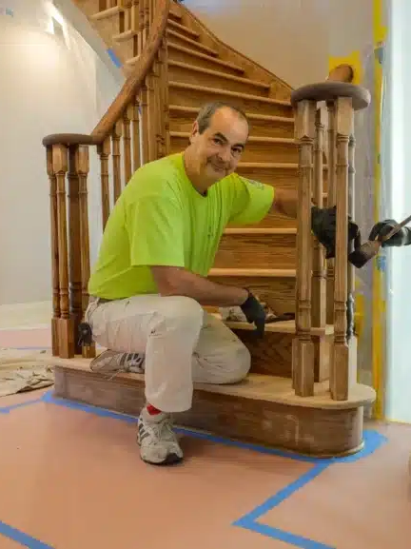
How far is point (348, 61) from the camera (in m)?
2.061
